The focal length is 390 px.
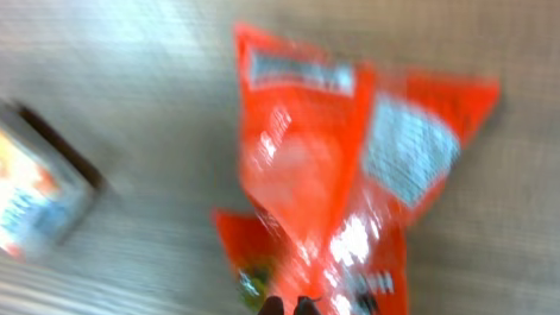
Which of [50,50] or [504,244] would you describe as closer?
[504,244]

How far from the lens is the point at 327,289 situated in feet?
0.446

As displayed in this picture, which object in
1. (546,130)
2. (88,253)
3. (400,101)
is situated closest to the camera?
(400,101)

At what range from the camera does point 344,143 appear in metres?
0.141

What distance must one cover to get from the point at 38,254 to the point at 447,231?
8.89 inches

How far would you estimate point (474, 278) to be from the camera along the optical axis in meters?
0.172

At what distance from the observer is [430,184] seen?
0.142 meters

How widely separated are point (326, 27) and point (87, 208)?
160mm

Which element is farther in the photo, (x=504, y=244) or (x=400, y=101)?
(x=504, y=244)

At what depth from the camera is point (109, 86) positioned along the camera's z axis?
20.7 cm

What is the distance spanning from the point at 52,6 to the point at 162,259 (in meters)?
0.149

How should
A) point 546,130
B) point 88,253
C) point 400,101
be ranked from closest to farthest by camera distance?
1. point 400,101
2. point 546,130
3. point 88,253

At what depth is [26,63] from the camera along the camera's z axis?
21.8 cm

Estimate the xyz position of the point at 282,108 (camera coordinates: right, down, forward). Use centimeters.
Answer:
(0.1, -1.9, 14.9)

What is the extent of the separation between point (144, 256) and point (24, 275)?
3.26 inches

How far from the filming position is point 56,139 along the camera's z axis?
21.7 centimetres

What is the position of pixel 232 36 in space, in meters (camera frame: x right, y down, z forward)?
(-0.023, -0.059, 0.190)

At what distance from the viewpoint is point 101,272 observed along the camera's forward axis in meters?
0.217

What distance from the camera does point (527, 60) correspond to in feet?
0.530

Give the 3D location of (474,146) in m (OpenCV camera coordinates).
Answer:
(0.086, -0.005, 0.168)

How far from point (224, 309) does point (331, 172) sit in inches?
4.21

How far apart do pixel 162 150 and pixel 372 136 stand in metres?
0.114

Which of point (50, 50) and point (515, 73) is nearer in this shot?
point (515, 73)
